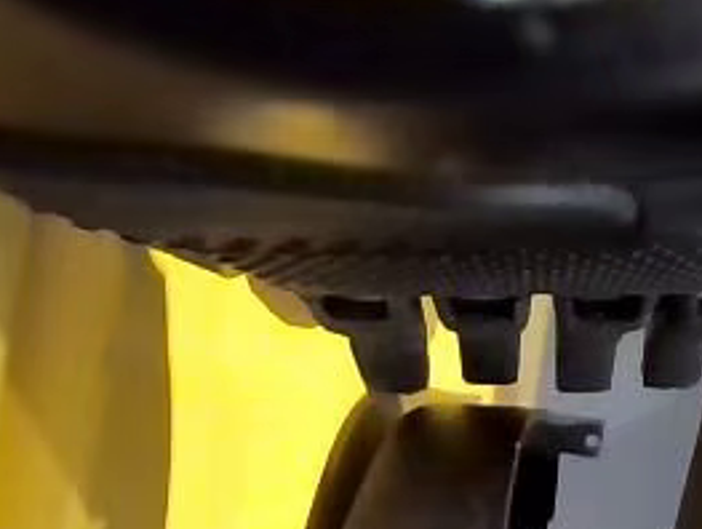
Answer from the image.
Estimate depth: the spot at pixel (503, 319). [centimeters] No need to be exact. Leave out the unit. 12
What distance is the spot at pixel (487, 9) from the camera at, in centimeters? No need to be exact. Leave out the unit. 5
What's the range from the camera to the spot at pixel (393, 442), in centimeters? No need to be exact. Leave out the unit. 16
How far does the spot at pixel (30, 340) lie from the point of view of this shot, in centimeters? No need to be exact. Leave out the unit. 9
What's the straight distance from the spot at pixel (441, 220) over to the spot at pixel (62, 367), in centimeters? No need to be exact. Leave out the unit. 5
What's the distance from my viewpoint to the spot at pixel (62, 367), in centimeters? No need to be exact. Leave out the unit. 9
